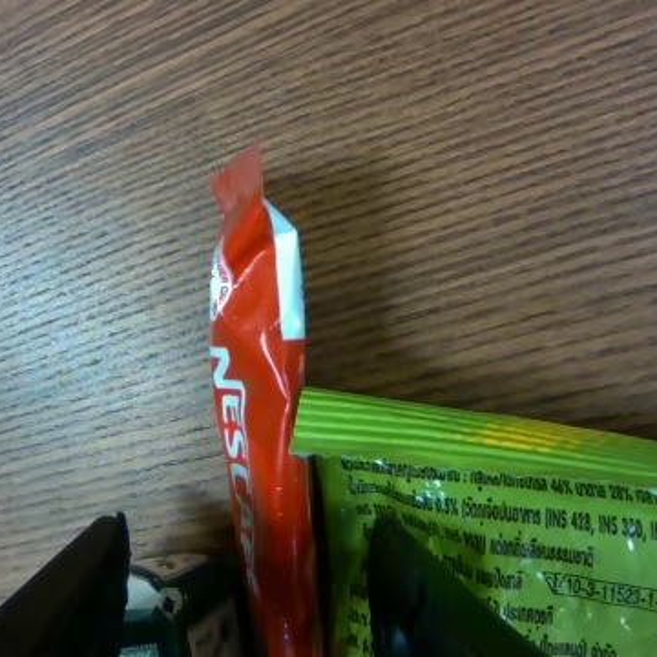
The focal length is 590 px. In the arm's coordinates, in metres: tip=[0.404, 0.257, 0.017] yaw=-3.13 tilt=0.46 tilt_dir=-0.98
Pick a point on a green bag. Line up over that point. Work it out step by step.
Green bag: pixel (641, 546)
Spot straight below the gripper: (246, 543)
Offset right in the image ≈ 0.056 m
Offset up in the image ≈ 0.005 m
Image right, in the arm's axes = (cos(yaw), sin(yaw)) = (cos(-3.13), sin(-3.13)) = (-1.000, -0.012)
Image up, in the arm's axes = (-sin(yaw), cos(yaw)) = (0.012, -1.000)
Move = offset right · image right + offset up · image up = 0.056 · (-1.000, -0.012) + 0.005 · (0.012, -1.000) = (-0.056, -0.006) m
New position = tip + move = (0.404, 0.257) + (-0.056, -0.006) = (0.348, 0.251) m
Length of the move = √((-0.056)² + (-0.006)²) = 0.056 m
Lined up to begin with (within 0.02 m)? 0.056 ≥ 0.02, so no
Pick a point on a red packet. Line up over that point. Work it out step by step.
Red packet: pixel (256, 285)
Spot straight below the gripper: (246, 543)
Offset right in the image ≈ 0.002 m
Offset up in the image ≈ 0.041 m
Image right, in the arm's axes = (cos(yaw), sin(yaw)) = (cos(-3.13), sin(-3.13)) = (-1.000, -0.012)
Image up, in the arm's axes = (-sin(yaw), cos(yaw)) = (0.012, -1.000)
Move = offset right · image right + offset up · image up = 0.002 · (-1.000, -0.012) + 0.041 · (0.012, -1.000) = (-0.002, -0.041) m
New position = tip + move = (0.404, 0.257) + (-0.002, -0.041) = (0.402, 0.216) m
Length of the move = √((-0.002)² + (-0.041)²) = 0.041 m
Lined up to begin with (within 0.02 m)? 0.041 ≥ 0.02, so no
